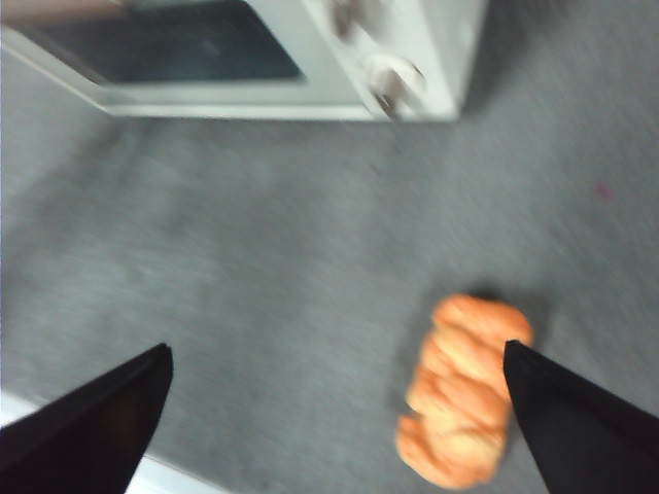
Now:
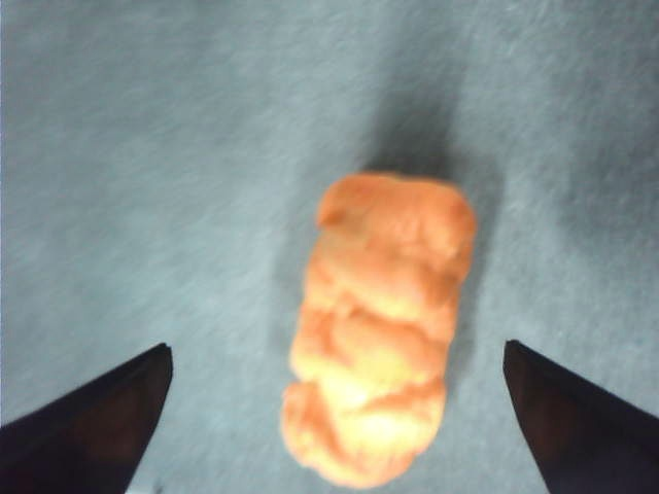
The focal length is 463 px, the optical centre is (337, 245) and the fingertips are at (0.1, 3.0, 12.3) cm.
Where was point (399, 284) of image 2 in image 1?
[482, 358]
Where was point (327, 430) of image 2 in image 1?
[427, 444]
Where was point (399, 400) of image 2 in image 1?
[475, 431]
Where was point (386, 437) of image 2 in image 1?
[465, 452]
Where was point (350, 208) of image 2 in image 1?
[454, 311]
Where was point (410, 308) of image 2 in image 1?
[488, 374]
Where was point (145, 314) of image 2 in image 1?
[304, 369]
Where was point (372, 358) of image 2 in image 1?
[462, 399]
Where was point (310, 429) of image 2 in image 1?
[415, 442]
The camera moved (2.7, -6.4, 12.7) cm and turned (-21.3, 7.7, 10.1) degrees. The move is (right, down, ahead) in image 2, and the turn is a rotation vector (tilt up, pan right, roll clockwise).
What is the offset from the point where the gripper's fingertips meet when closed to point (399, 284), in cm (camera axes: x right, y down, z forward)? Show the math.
Same point in image 1: (482, 358)
Lens distortion: small
With the camera's turn undone = (482, 358) rotated by (21.3, -7.7, -10.1) degrees = (416, 163)
Disparity in y = 163 - 284 = -121 px
Pixels from centre = 163 - 245 = -82 px
Depth = (focal length × move down - pixels from centre × move ahead) / disparity = (463 × (-6.4) - (-82) × 12.7) / (-121) = (-2963.2 - (-1041.4)) / (-121) = -1921.8 / (-121) = 15.9 cm
Right of the camera = (x - centre x) × depth / focal length = (399 - 337) × 15.9 / 463 = 2.1 cm
Down from the camera = (y - centre y) × depth / focal length = (284 - 245) × 15.9 / 463 = 1.3 cm
From the fingertips = (right, down, depth) - fingertips = (2.1, 1.3, 15.9) - (0.1, 3.0, 12.3) = (2.0, -1.7, 3.6) cm
Is that point where the fingertips would close? no
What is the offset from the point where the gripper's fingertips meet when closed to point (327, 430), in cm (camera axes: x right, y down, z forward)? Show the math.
Same point in image 1: (427, 444)
Lens distortion: small
With the camera's turn undone = (427, 444) rotated by (21.3, -7.7, -10.1) degrees = (375, 248)
Disparity in y = 248 - 430 = -182 px
Pixels from centre = 248 - 245 = 3 px
Depth = (focal length × move down - pixels from centre × move ahead) / disparity = (463 × (-6.4) - 3 × 12.7) / (-182) = (-2963.2 - 38.1) / (-182) = -3001.3 / (-182) = 16.5 cm
Right of the camera = (x - centre x) × depth / focal length = (327 - 337) × 16.5 / 463 = -0.4 cm
Down from the camera = (y - centre y) × depth / focal length = (430 - 245) × 16.5 / 463 = 6.6 cm
From the fingertips = (right, down, depth) - fingertips = (-0.4, 6.6, 16.5) - (0.1, 3.0, 12.3) = (-0.5, 3.6, 4.2) cm
Is that point where the fingertips would close? no
